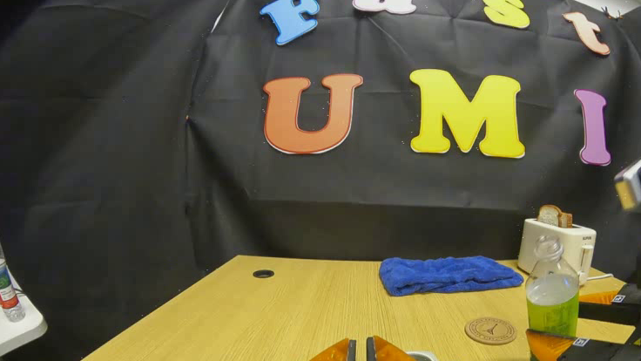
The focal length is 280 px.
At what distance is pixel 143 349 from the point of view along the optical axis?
276 mm

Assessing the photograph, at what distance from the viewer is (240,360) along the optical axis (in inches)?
11.23

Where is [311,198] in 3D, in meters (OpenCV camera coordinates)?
(-0.026, 0.056, 0.780)

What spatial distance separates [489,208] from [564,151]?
343 millimetres

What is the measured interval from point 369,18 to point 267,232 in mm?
898

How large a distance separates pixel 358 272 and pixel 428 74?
679 mm

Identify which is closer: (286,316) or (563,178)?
(286,316)

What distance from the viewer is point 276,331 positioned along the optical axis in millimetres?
369

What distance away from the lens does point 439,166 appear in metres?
0.706

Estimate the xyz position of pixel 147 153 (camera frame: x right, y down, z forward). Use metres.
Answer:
(-0.517, -0.114, 0.718)

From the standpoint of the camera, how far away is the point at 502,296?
1.437 ft

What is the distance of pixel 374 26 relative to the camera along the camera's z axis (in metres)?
0.826

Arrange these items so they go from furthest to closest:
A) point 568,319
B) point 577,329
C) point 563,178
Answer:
point 563,178 > point 577,329 > point 568,319

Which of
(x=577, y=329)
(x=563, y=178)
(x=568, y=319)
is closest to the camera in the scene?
(x=568, y=319)

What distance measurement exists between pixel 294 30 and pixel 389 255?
37.23 inches

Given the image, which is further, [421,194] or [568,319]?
[421,194]

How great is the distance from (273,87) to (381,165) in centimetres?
45.9

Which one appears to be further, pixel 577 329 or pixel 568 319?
pixel 577 329

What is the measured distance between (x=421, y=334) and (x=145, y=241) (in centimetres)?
75.6

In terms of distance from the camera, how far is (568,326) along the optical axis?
0.147 metres

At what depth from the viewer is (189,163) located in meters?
0.852

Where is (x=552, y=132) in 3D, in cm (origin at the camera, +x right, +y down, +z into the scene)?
(67.8, -20.8, 61.5)

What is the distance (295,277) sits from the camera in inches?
24.26
